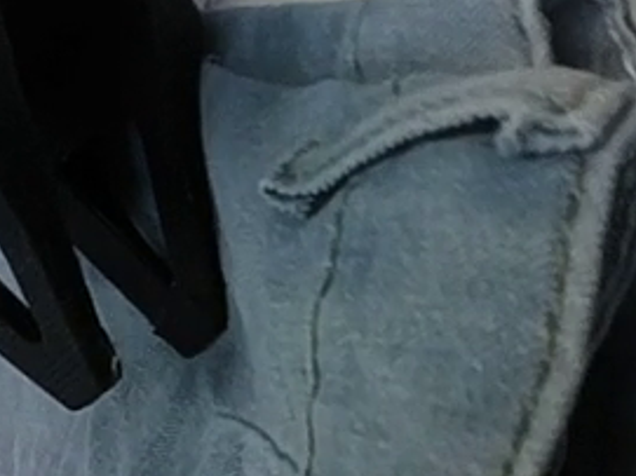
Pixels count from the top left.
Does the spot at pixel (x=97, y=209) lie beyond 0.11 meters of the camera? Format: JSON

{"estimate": true}

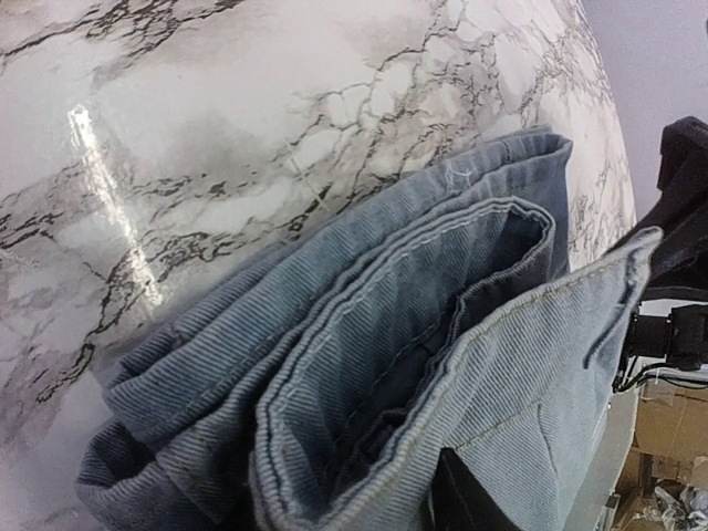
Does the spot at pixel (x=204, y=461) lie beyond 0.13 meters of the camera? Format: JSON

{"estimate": false}

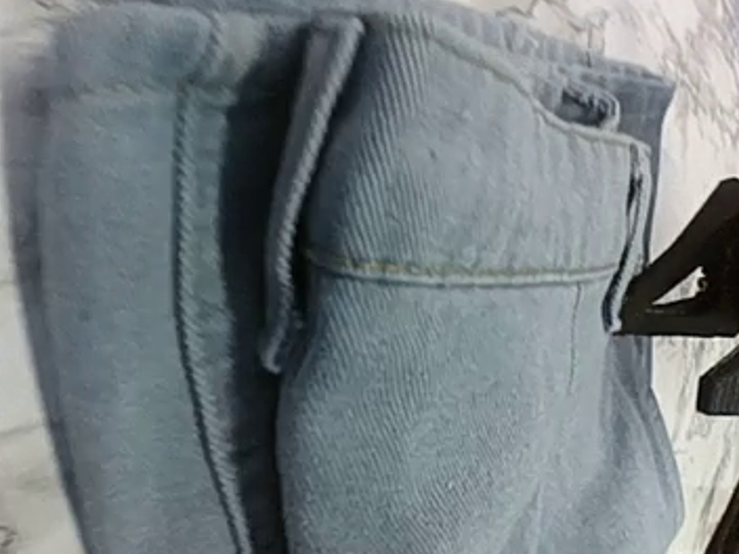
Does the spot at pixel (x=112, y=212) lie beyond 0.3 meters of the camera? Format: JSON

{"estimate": false}

